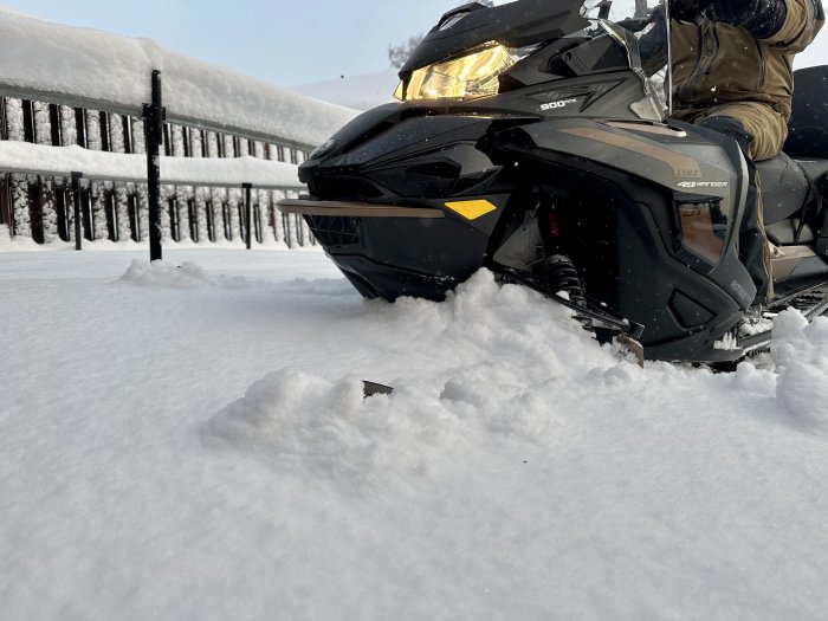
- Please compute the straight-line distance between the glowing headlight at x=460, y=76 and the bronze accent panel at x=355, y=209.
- 43 cm.
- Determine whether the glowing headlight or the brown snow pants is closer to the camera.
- The glowing headlight.
